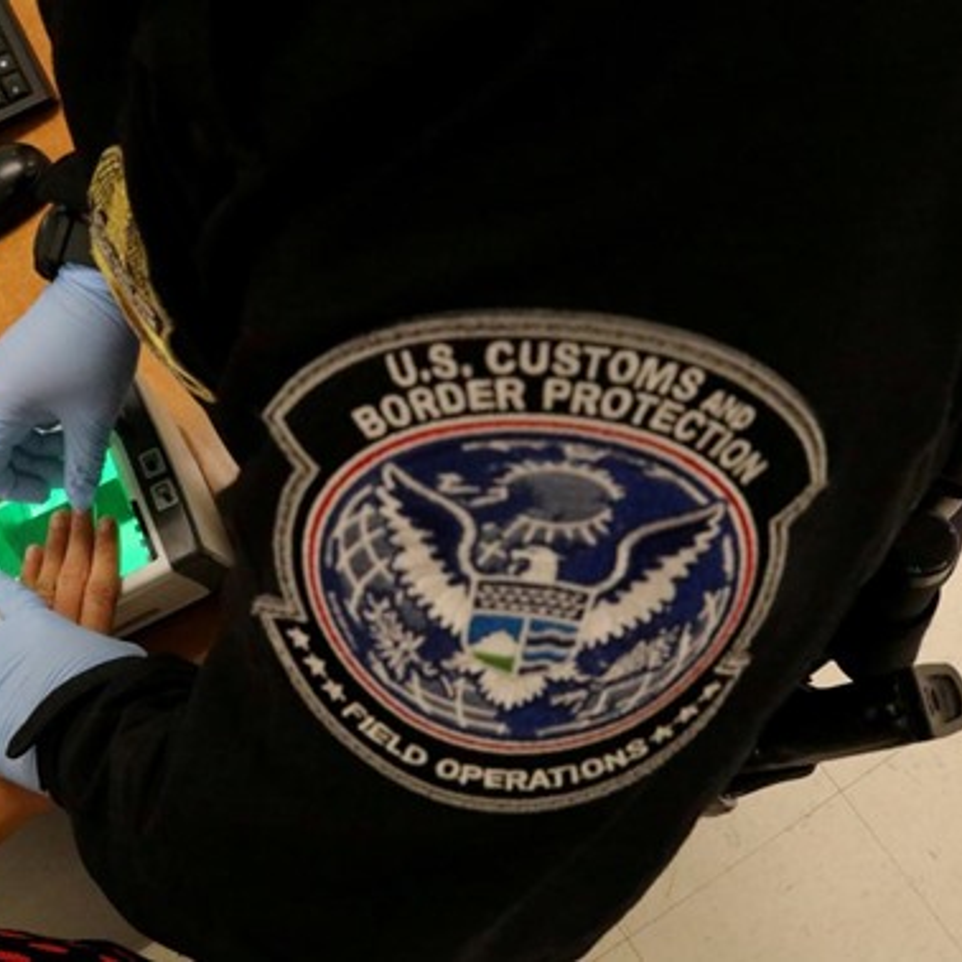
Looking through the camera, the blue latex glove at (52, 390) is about 723 millimeters away.
